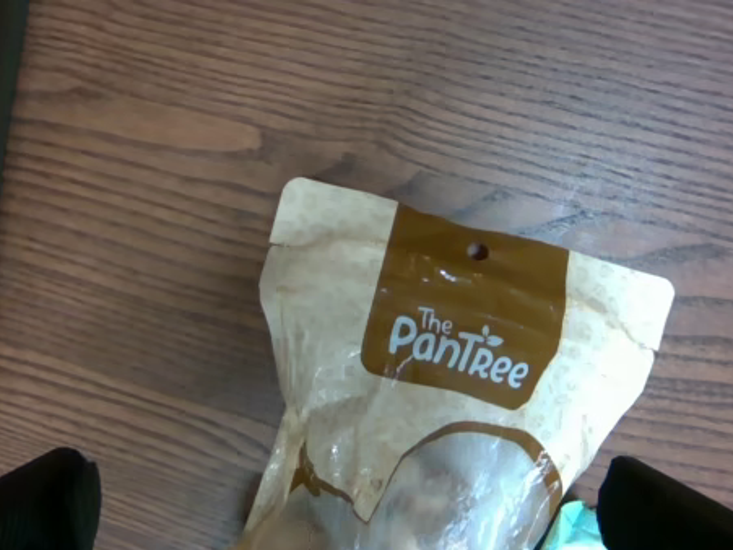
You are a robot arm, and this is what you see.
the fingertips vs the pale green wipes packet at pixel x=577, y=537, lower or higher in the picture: higher
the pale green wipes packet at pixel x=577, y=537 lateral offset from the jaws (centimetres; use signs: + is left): -9.2
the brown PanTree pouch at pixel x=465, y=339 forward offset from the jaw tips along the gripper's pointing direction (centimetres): 8.7
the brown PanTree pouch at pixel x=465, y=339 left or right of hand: right
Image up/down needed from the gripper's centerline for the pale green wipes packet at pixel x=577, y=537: down
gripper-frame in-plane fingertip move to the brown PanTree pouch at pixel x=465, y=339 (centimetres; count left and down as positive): -4.3, 2.2
